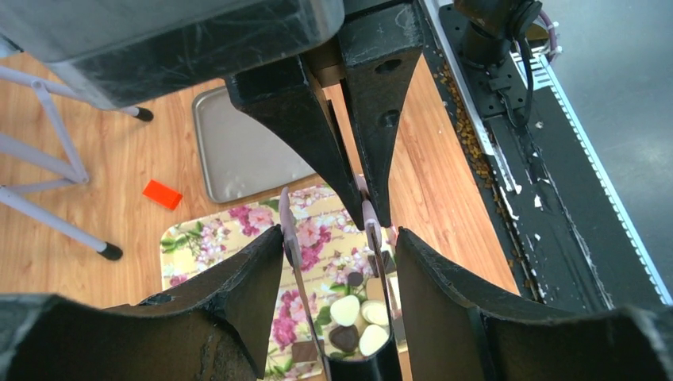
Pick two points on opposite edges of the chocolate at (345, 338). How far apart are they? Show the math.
Real size ~ 3.4 cm
Endpoints: (329, 338), (359, 338)
Size in the image = 359 - 329 = 30 px
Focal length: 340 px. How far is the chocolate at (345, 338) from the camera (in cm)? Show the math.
Depth = focal length * real size / size in the image = 340 * 3.4 / 30 = 38.5 cm
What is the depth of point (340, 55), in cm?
11.0
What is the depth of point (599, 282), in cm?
38.0
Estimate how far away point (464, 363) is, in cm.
6.8
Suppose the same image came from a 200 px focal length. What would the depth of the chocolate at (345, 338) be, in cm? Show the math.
Depth = focal length * real size / size in the image = 200 * 3.4 / 30 = 22.7 cm
